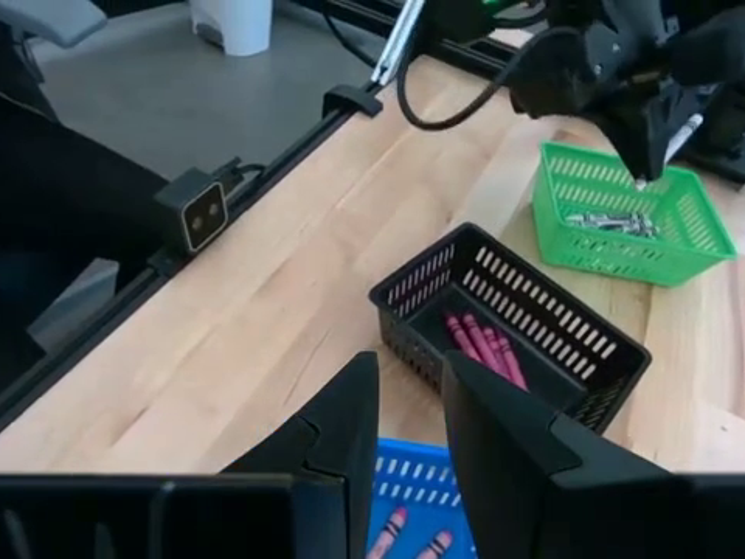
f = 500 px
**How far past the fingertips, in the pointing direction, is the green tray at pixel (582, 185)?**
394 mm

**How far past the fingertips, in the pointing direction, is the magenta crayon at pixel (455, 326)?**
238 mm

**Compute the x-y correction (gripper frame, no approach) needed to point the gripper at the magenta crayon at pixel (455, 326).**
51 mm to the right, then 103 mm down

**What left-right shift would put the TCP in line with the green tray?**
195 mm to the right

